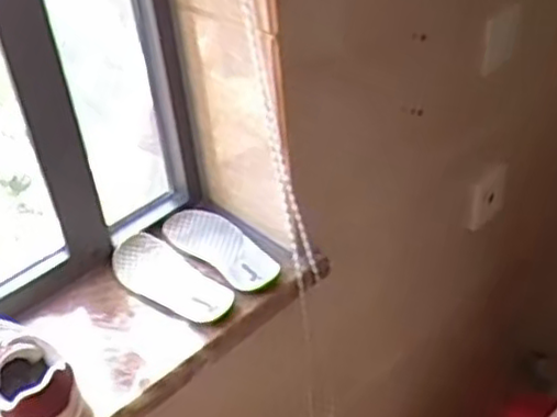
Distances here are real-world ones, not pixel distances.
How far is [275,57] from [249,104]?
2.59 inches

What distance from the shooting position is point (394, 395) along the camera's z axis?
1650 millimetres

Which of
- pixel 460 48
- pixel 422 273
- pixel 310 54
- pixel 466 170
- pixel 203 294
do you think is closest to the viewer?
pixel 203 294

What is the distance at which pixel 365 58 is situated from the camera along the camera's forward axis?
110.7 cm

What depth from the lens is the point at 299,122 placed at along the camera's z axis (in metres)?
1.34

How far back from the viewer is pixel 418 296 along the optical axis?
155.0 cm

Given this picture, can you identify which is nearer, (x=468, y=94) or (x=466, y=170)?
(x=468, y=94)

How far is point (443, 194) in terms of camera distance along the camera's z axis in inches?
54.64

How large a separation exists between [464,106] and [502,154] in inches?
9.20

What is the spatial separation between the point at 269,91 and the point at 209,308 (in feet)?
0.79

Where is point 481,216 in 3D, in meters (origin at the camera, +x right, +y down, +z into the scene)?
(0.311, 0.013, 1.168)

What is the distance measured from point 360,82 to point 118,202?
1.748 ft

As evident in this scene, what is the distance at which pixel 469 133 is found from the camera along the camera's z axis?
4.070ft

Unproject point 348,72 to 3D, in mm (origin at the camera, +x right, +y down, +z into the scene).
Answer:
(108, -209, 1167)

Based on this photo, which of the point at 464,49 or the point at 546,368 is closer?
the point at 464,49

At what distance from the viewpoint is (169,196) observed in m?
0.97

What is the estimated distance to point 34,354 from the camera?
70.2 centimetres

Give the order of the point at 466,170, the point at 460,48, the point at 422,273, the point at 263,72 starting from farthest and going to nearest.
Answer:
the point at 422,273, the point at 466,170, the point at 460,48, the point at 263,72

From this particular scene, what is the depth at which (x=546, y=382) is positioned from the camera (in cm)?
156.6

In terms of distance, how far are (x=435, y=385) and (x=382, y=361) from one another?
144 millimetres

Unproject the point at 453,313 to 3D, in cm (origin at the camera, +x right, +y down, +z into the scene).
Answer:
(37.0, 22.2, 161.6)

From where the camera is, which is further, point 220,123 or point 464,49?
point 464,49

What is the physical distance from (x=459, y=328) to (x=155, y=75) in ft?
3.29
